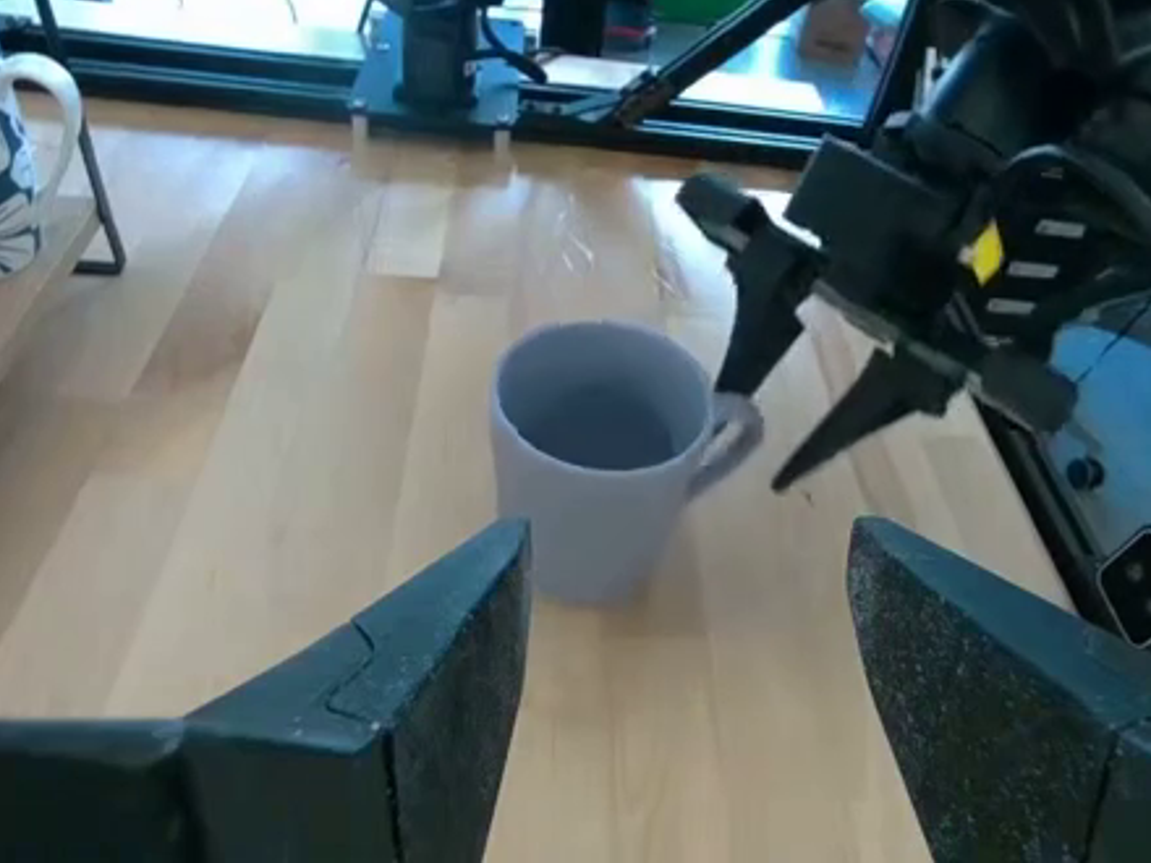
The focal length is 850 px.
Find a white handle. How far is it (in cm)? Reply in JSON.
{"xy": [30, 66], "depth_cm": 37.0}
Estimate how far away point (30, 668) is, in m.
0.32
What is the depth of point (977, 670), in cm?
7.5
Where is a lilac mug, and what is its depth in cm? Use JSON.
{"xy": [610, 414], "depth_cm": 37.0}
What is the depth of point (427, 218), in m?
0.57
